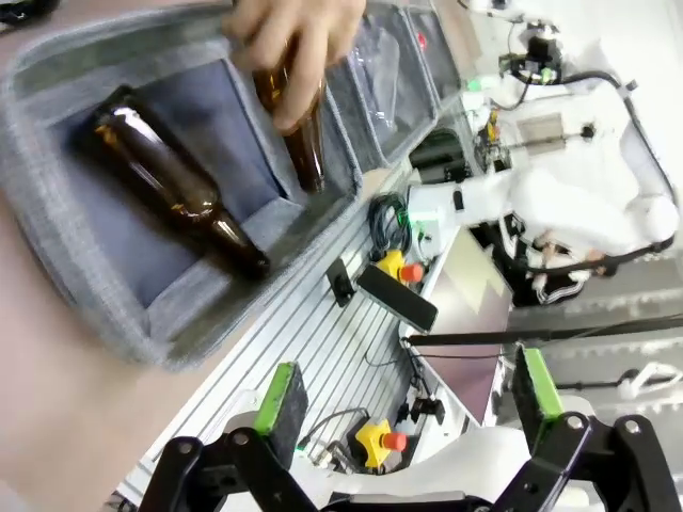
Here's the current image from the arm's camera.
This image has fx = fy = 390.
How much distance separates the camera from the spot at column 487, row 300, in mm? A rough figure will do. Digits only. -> 1182
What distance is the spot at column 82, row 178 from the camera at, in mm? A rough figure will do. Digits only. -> 229
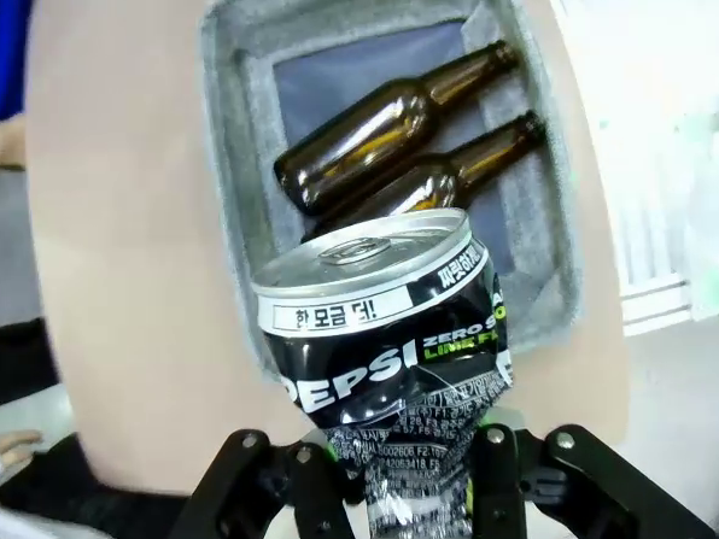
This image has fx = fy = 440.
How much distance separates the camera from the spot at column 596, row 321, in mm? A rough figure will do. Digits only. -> 320
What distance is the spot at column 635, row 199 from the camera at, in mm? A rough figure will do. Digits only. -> 428
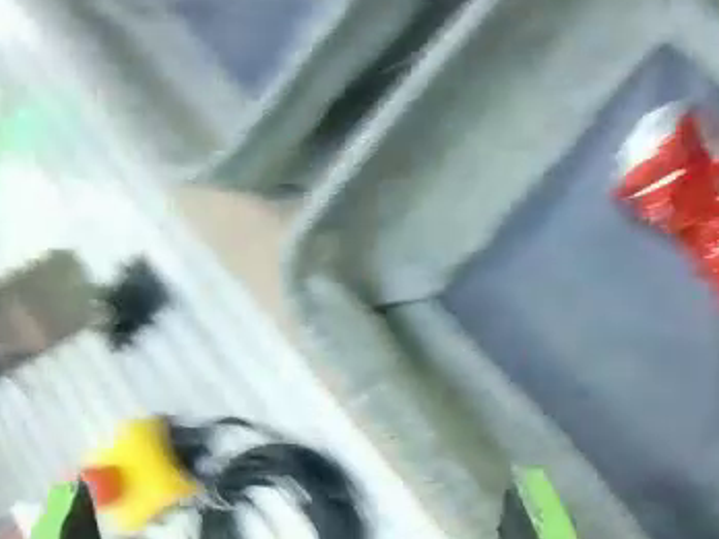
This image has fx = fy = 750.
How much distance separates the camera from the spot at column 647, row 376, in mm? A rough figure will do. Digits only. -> 305
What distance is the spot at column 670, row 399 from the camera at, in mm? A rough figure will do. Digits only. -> 300
